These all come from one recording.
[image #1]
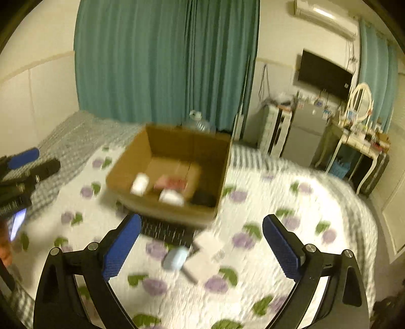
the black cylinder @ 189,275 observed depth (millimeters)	235
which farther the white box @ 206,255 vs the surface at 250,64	surface at 250,64
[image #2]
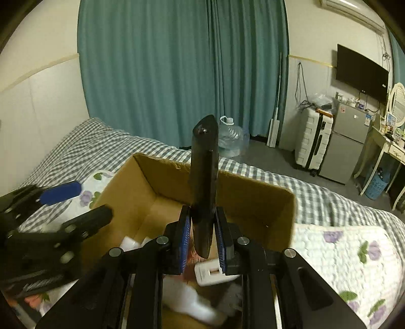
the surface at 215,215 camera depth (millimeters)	104
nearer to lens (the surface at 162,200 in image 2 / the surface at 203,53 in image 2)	surface at 162,200 in image 2
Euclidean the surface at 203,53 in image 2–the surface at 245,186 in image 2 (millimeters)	1853
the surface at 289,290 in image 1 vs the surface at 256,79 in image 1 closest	surface at 289,290 in image 1
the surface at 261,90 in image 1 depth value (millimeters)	1683
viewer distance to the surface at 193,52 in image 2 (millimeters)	1290
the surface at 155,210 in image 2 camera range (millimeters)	267
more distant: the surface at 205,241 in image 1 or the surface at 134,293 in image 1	surface at 205,241 in image 1
